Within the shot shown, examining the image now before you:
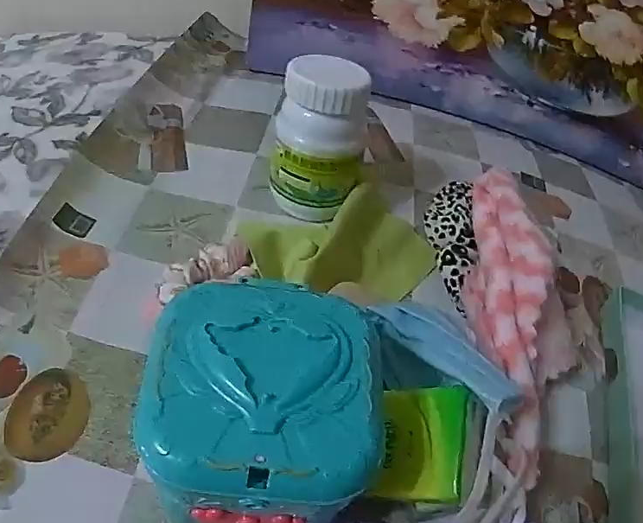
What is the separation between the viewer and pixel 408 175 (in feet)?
1.40

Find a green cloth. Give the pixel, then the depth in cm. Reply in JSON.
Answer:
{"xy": [346, 241], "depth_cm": 32.3}

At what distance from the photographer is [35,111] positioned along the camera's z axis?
43.5cm

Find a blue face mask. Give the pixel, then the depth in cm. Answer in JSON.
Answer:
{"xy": [442, 353], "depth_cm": 22.9}

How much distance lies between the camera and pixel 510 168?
1.533 feet

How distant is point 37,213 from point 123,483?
18.1cm

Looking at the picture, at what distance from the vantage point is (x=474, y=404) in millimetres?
206

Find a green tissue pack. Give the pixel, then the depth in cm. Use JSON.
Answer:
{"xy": [423, 440], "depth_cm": 20.4}

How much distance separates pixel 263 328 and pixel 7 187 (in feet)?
0.94

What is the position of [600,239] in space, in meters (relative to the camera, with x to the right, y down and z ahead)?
(0.245, -0.032, 0.423)

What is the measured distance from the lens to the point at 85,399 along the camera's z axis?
0.24 meters

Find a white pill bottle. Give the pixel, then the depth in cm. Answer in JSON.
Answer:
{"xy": [315, 136], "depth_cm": 31.7}

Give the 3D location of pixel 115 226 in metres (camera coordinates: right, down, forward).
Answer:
(-0.131, -0.026, 0.326)

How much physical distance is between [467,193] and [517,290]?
0.287ft

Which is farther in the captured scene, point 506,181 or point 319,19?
point 319,19

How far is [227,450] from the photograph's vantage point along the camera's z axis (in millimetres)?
150

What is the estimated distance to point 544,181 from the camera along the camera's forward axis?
0.47 meters

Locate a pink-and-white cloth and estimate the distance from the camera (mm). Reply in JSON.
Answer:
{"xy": [510, 302], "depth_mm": 270}

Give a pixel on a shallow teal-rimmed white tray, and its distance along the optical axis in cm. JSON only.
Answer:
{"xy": [617, 447], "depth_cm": 26.4}

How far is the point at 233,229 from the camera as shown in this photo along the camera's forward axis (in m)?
0.35

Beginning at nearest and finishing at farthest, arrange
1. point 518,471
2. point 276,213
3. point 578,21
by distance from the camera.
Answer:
point 518,471, point 276,213, point 578,21

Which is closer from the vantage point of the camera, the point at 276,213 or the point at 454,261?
the point at 454,261

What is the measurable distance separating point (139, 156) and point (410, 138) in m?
0.23
